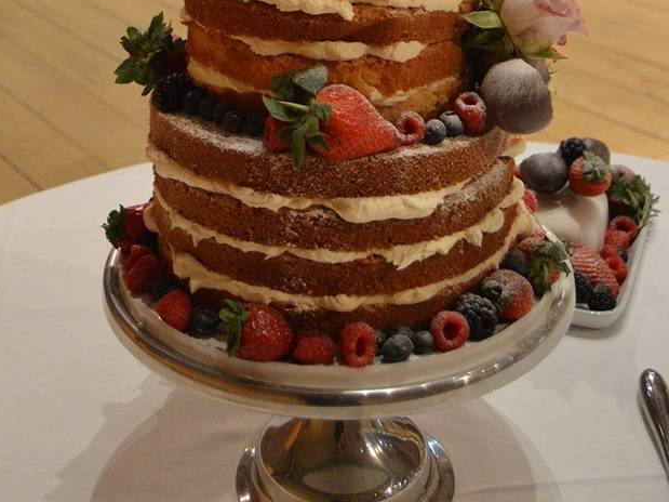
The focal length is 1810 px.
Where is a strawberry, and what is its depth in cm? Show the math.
Pixel: (352, 126)
Edges: (316, 95), (389, 150)
Span in pixels = sqrt((389 - 316)^2 + (150 - 95)^2) = 91 px
True span: about 6.1 cm
Depth = focal length * true span / span in pixels = 1810 * 6.1 / 91 = 121.3 cm
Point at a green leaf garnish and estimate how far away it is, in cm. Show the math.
Pixel: (148, 54)
Edges: (130, 82), (163, 13)
Span in pixels = sqrt((163 - 130)^2 + (82 - 13)^2) = 76 px
True span: about 5.7 cm
Depth = focal length * true span / span in pixels = 1810 * 5.7 / 76 = 135.8 cm
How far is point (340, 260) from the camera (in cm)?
124.3
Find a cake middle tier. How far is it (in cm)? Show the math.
Pixel: (331, 22)
Edges: (184, 20), (465, 24)
Span in pixels = sqrt((465 - 184)^2 + (24 - 20)^2) = 281 px
True span: about 19.0 cm
Depth = focal length * true span / span in pixels = 1810 * 19.0 / 281 = 122.4 cm
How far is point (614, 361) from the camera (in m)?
1.502
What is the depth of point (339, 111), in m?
1.199
